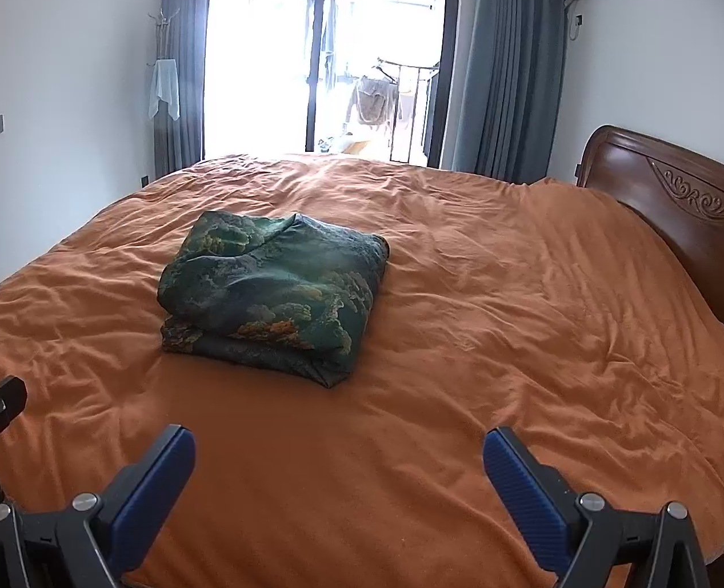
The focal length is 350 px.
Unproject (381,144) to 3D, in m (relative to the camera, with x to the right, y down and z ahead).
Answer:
(0.173, -1.247, 2.730)

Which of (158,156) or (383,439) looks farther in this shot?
(158,156)

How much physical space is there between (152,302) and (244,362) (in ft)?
0.770

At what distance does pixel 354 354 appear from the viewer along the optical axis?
1.469 feet

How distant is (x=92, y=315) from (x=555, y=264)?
1087 millimetres

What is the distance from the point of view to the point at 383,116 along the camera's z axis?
102.73 inches

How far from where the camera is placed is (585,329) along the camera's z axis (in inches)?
24.53

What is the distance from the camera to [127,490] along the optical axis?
0.064m

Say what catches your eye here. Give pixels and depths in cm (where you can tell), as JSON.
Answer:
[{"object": "carved wooden headboard", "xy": [687, 202]}, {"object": "whole bed", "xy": [516, 328], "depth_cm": 58.7}]

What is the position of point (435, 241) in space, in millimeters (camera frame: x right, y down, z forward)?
(181, -130, 850)

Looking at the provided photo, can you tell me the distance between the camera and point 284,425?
365 millimetres

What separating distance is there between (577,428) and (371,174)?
1.198 meters

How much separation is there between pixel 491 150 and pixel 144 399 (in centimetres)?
220.8

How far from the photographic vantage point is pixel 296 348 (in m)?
0.434

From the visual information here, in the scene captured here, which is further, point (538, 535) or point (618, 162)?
point (618, 162)

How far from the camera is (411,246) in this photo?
0.798m

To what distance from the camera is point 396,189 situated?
1211 mm

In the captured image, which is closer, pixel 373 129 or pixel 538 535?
pixel 538 535
